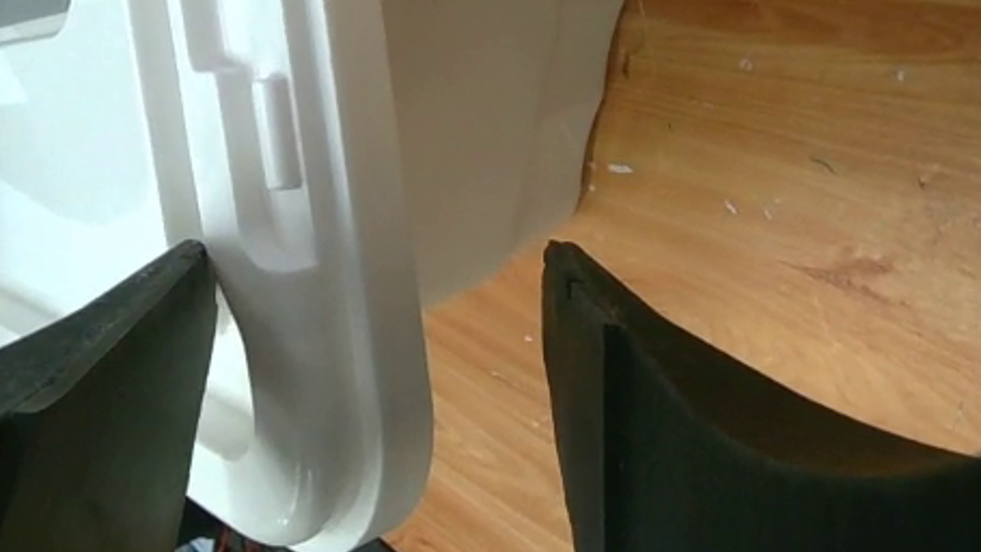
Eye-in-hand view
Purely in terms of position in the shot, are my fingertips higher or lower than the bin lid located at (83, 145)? Lower.
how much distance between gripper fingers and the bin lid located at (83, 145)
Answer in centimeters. 8.4 cm.
